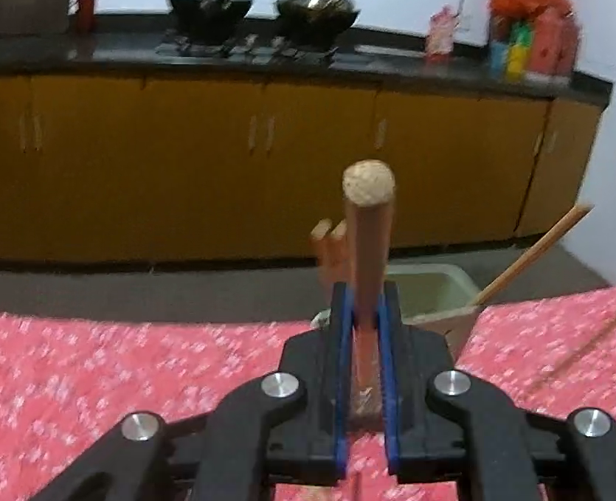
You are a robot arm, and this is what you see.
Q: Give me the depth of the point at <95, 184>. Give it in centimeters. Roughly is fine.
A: 136 cm
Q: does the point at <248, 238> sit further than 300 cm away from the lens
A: No
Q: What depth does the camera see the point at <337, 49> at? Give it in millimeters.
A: 1664 mm
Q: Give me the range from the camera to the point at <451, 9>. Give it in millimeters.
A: 1867 mm
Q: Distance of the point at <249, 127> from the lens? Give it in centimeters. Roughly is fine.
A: 139 cm
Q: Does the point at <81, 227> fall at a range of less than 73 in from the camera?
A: Yes
